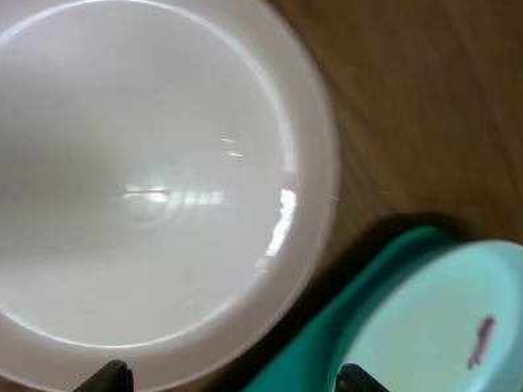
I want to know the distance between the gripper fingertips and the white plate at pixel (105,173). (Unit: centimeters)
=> 11.7
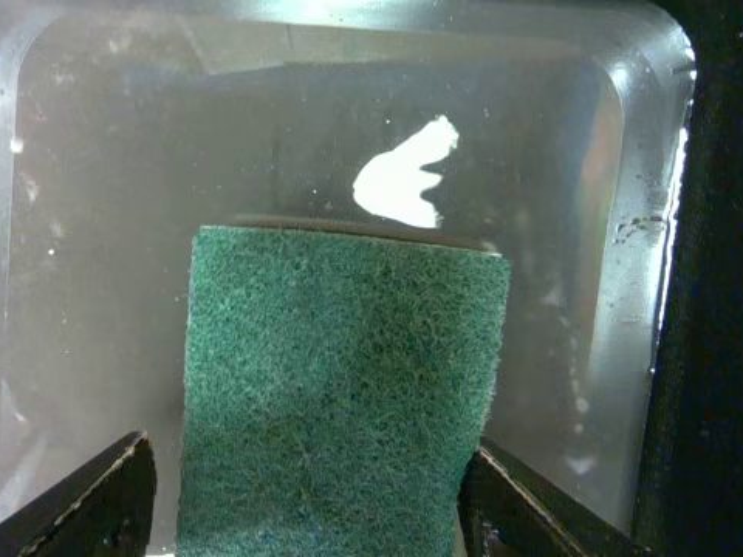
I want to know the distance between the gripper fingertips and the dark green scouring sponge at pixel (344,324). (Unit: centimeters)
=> 2.9
